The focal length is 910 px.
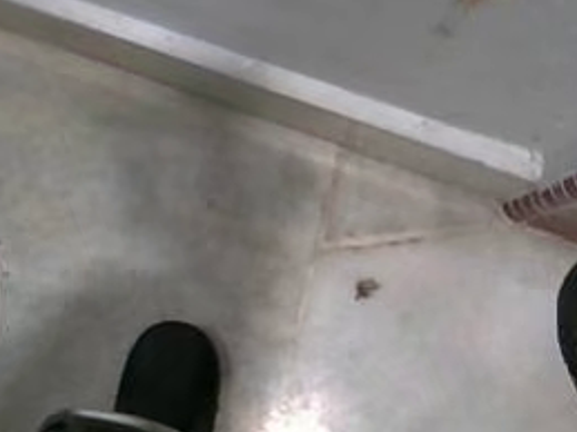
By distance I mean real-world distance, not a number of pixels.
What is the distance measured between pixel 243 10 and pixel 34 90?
0.749 feet

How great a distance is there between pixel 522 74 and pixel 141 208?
0.302m

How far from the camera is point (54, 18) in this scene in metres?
0.579

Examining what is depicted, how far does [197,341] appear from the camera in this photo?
631mm

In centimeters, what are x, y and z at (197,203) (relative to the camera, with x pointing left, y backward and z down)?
(6.7, -64.7, -0.8)

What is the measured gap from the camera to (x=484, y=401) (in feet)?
2.115

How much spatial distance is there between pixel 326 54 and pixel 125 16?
141 millimetres

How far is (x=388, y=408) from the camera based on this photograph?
25.25 inches

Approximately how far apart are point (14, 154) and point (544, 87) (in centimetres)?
37.7

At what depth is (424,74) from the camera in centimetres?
49.3

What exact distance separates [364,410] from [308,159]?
0.184m

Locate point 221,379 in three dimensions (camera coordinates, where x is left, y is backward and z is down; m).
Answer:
(0.049, -0.639, 0.117)

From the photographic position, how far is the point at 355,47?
488 millimetres

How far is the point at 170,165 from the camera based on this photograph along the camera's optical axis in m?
0.647

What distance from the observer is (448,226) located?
2.141 ft

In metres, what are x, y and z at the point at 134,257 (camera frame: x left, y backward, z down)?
(0.112, -0.642, 0.030)

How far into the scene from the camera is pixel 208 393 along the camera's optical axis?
2.063 ft

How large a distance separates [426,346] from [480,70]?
0.250 meters
